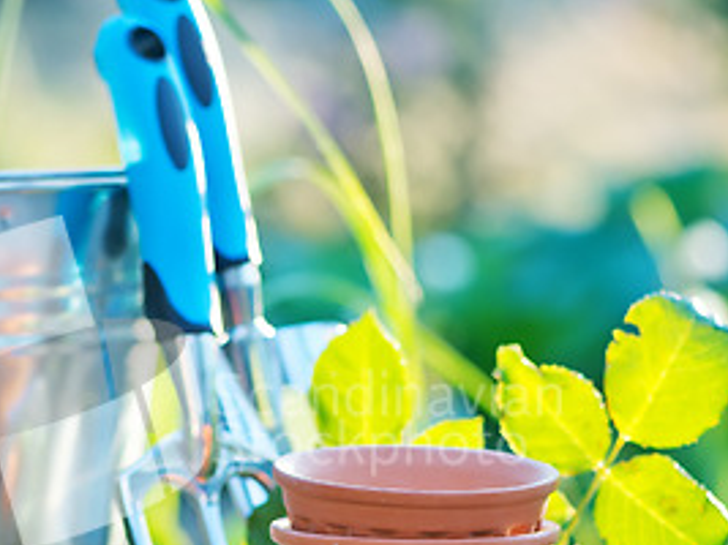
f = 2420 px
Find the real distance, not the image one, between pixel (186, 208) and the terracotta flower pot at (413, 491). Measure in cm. 15.4
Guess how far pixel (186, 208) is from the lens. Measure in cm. 92.4
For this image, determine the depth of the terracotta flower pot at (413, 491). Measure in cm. 84.4
